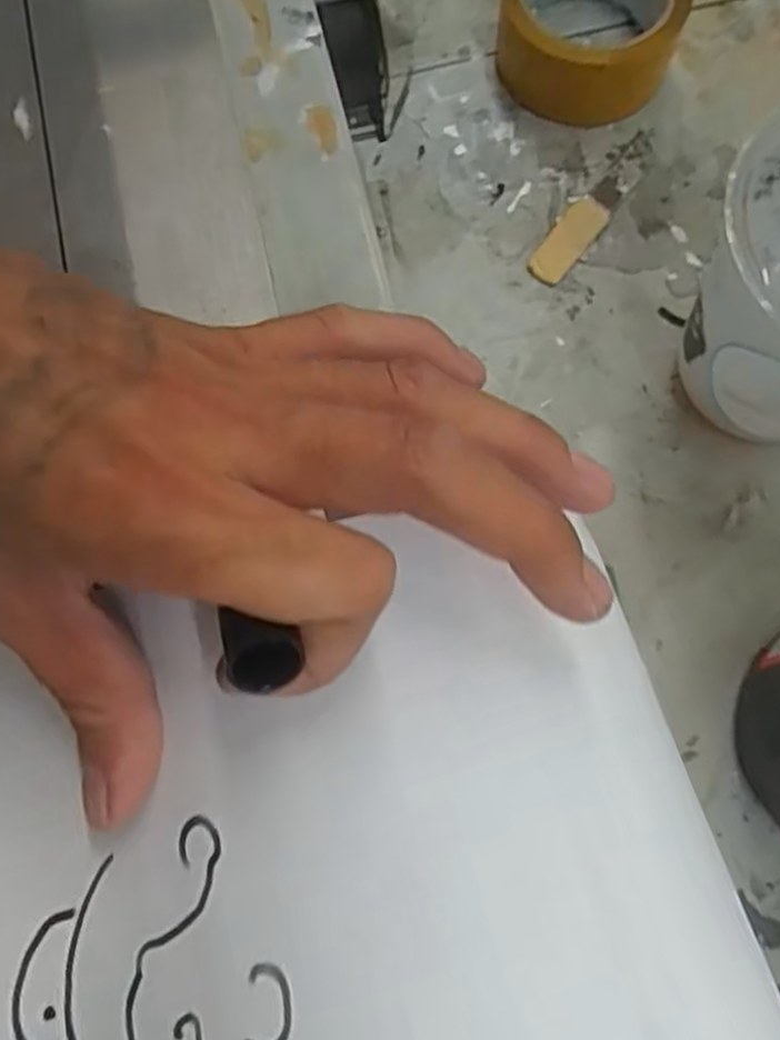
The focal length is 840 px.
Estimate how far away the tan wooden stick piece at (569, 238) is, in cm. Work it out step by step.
Edge pixels: (617, 179), (535, 278)
Physical size ≈ 7.0 cm
Size in the image = √((617 - 535)² + (278 - 179)²) = 129 px
Distance = focal length · physical size / size in the image = 840 · 7.0 / 129 = 45.6 cm
